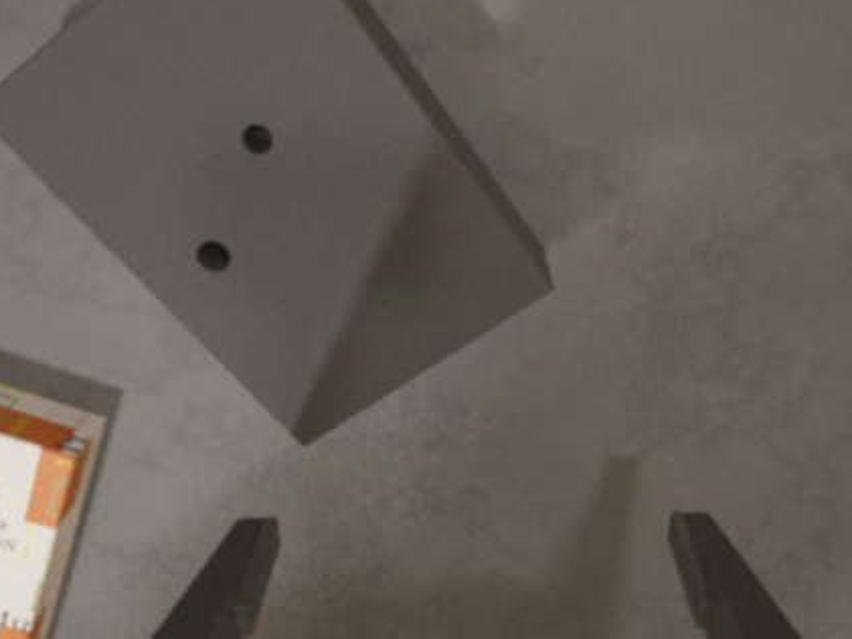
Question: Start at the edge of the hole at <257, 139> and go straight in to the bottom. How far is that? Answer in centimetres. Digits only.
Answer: 0.8

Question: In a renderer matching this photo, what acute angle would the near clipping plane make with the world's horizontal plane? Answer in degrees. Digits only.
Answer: 26

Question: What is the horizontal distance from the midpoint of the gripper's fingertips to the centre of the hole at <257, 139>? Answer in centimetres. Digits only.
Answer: 8.1

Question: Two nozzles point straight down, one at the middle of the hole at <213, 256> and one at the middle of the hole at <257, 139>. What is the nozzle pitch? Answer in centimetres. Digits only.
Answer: 2.4

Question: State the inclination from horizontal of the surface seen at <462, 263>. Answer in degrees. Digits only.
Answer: 0

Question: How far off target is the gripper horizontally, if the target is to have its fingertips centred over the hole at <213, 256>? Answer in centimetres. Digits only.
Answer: 6.9

